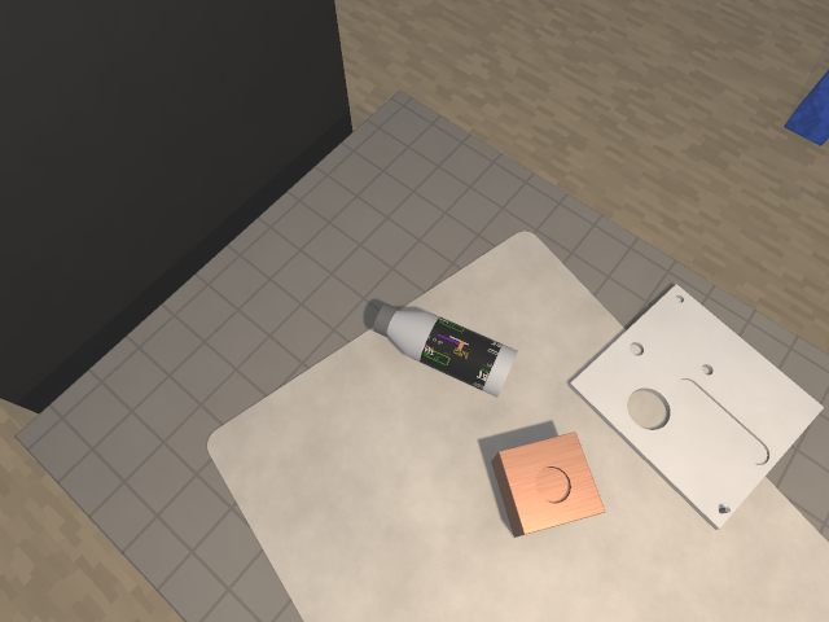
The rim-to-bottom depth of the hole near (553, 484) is 0.2 inches.
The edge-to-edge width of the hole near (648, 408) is 1.6 inches.
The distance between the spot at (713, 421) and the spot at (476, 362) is 9.0 inches.
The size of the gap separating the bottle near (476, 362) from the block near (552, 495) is 2.0 inches.
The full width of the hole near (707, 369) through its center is 0.4 inches.
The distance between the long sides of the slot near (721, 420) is 0.9 inches.
